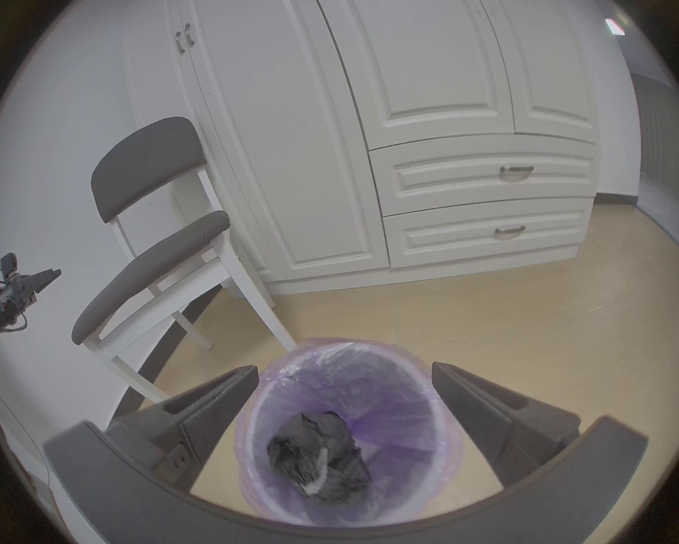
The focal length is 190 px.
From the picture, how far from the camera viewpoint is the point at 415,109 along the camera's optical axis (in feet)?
1.105

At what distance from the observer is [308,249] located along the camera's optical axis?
2.086 ft

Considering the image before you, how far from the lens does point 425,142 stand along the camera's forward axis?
378 mm

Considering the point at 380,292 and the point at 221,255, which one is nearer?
the point at 221,255

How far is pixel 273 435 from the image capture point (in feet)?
0.628

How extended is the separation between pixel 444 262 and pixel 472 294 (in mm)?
140

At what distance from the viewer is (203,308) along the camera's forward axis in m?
0.919

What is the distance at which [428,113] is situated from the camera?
336 mm

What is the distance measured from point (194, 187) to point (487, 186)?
3.051 feet

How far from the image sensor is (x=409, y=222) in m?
0.514

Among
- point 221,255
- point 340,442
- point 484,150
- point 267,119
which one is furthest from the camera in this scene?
point 267,119

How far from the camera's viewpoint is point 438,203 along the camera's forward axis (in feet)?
1.515

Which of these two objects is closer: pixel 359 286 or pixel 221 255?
pixel 221 255

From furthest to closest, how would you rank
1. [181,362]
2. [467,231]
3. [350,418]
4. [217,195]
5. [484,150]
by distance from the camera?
1. [181,362]
2. [217,195]
3. [467,231]
4. [484,150]
5. [350,418]

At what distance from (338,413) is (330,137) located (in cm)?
56.9

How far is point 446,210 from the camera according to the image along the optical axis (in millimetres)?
467

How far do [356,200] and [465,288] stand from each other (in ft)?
1.476

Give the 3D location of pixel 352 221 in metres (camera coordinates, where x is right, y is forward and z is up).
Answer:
(0.037, 0.548, 0.148)

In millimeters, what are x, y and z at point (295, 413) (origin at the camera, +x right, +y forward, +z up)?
(-61, 222, -196)

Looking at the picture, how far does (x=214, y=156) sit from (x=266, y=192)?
21.8 cm

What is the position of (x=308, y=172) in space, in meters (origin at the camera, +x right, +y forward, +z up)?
(-0.085, 0.478, 0.271)

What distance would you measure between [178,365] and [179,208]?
26.36 inches

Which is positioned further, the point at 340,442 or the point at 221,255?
the point at 221,255
